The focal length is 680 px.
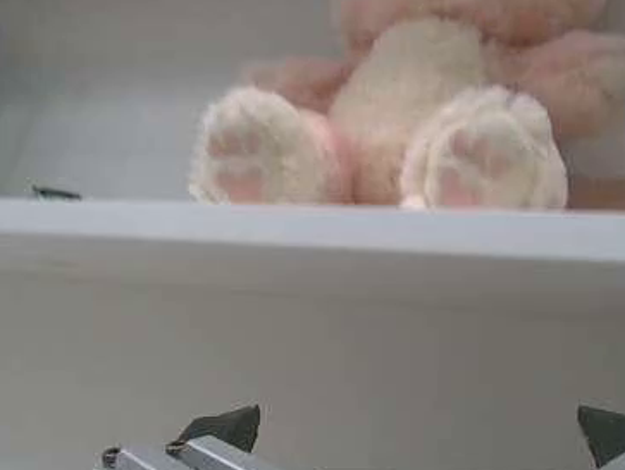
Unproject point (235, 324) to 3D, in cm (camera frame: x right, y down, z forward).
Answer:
(-6.4, 7.5, 57.1)

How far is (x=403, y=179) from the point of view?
306 millimetres

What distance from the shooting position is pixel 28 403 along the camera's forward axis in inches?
25.95

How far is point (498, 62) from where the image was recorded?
0.401 meters

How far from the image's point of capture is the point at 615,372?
429mm

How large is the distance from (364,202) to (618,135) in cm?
19.8

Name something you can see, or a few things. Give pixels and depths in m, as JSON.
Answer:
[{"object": "pink plush", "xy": [422, 64], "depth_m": 0.392}]

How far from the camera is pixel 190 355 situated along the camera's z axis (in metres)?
0.586

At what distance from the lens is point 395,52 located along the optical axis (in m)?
0.408

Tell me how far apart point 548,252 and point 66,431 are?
0.528 m

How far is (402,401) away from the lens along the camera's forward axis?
0.493 metres

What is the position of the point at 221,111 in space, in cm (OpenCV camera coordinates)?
(-4.3, -5.9, 33.1)

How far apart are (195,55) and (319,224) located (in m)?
0.417

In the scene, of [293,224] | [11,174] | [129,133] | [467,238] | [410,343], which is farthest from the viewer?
[11,174]

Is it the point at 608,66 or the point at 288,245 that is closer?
the point at 288,245

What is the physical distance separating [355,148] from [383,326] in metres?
0.177

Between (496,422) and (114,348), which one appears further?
(114,348)

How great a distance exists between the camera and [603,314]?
39.5 centimetres
